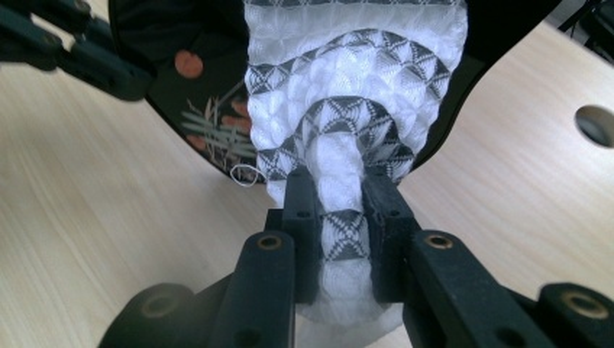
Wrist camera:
Checking: how far is the spot at pixel x=493, y=81 from the spot at pixel x=536, y=132 in centimetres? Roughly is fine.
Answer:
7
What's the camera depth reading for the spot at pixel x=28, y=309 in centimetres? Roughly is fine.
Answer:
22
please estimate depth for the spot at pixel x=493, y=81
Report lengths in centimetres. Roughly is fine.
Answer:
32
Please tell me whether the spot at pixel x=54, y=309 or the spot at pixel x=536, y=132 is farther from the camera.
Answer:
spot at pixel x=536, y=132
Less than 64 centimeters between the lens and the spot at pixel x=558, y=221? (Y/N)
Answer:
Y.
Quick check: how far is the spot at pixel x=54, y=309 from the spot at pixel x=558, y=221 in centimetres? Roughly is fine.
Answer:
40
Tell me the distance from the viewpoint to the spot at pixel x=522, y=239. Report lengths in centimetres. Roughly is fine.
Answer:
26
